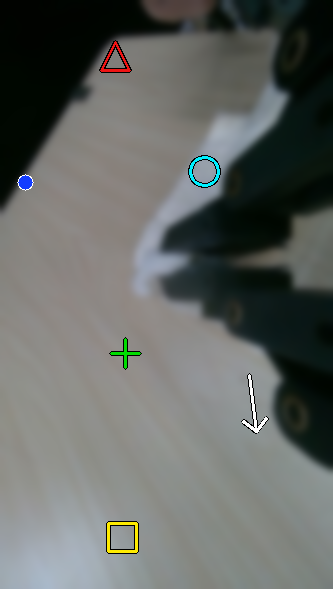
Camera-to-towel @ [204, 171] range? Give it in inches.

Estimated at 8.7 inches.

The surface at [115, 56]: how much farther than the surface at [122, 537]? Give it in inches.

Roughly 8.0 inches farther from the camera.

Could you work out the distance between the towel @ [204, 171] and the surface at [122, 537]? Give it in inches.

They're about 9.8 inches apart.

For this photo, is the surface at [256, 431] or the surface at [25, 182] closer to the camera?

It looks like the surface at [256, 431] is nearer.

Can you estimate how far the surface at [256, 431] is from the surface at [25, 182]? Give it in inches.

approx 16.8 inches

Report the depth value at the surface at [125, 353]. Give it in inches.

Around 8.9 inches.

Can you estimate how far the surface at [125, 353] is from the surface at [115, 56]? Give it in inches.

They're about 15.2 inches apart.

